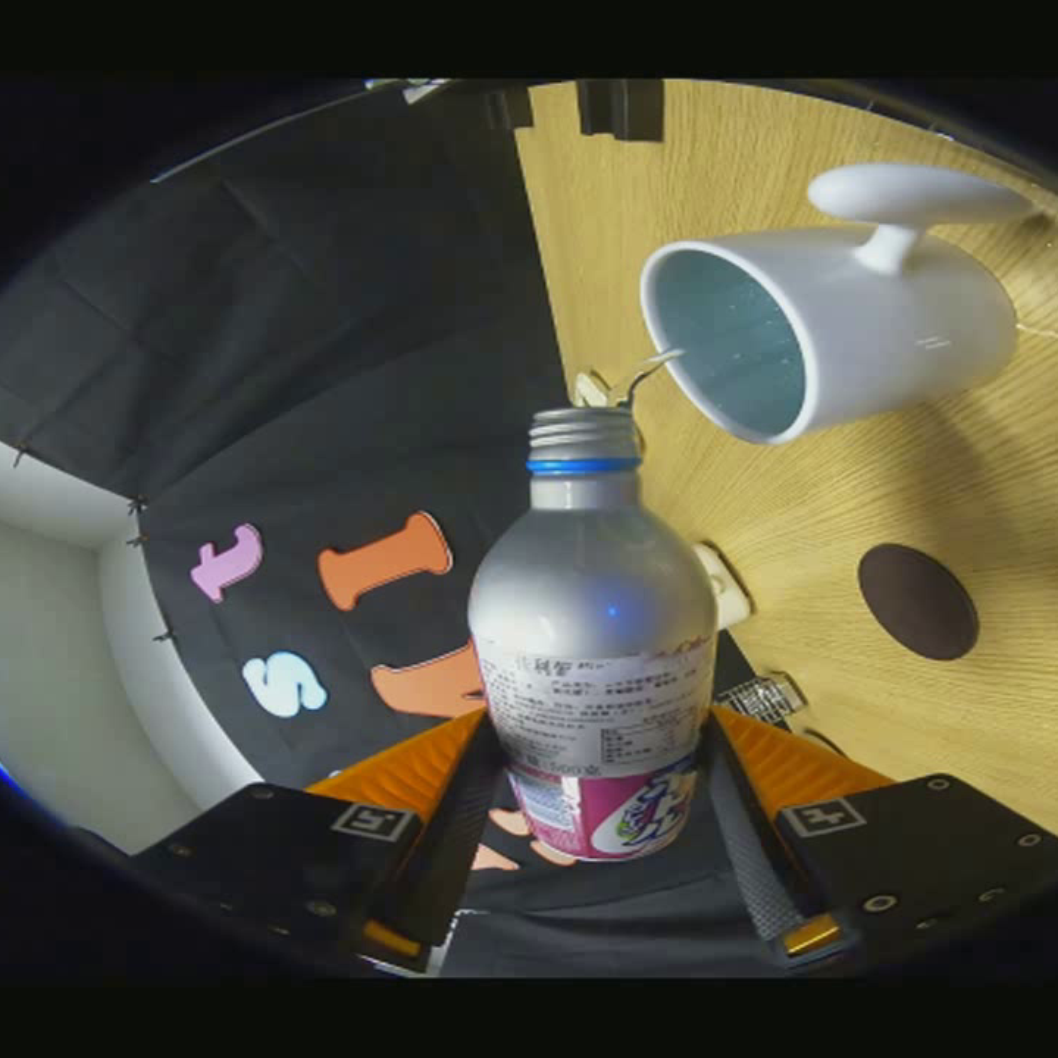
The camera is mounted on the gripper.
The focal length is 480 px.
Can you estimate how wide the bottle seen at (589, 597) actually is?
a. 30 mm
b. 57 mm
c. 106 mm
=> b. 57 mm
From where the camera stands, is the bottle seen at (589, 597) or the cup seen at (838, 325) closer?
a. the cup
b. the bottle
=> a. the cup
